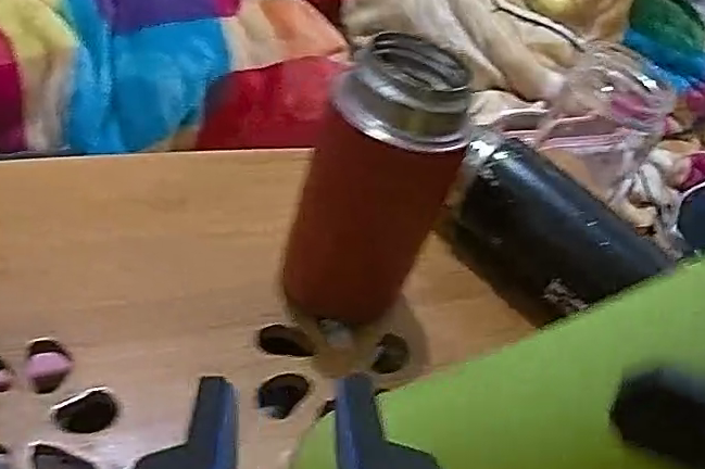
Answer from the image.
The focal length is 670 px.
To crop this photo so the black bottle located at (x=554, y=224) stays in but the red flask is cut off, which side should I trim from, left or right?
left
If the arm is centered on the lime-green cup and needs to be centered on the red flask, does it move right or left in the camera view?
left
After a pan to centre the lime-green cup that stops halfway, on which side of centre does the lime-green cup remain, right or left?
right
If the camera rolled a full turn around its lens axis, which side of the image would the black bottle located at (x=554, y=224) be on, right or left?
right
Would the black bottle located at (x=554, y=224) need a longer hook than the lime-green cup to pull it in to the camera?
yes
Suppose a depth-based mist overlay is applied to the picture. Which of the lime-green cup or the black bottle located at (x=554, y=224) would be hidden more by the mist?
the black bottle
